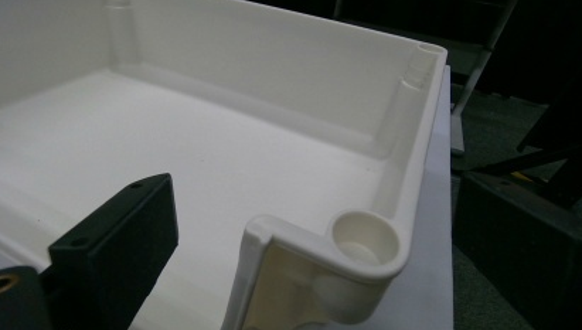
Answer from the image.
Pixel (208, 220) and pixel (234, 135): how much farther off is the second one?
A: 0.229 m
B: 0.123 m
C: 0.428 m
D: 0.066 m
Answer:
D: 0.066 m
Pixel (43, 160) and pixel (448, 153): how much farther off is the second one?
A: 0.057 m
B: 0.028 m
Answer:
A: 0.057 m
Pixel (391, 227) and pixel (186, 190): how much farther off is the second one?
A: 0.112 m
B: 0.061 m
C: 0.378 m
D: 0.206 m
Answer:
A: 0.112 m
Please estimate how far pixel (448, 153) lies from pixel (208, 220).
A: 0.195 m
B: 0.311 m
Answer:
A: 0.195 m
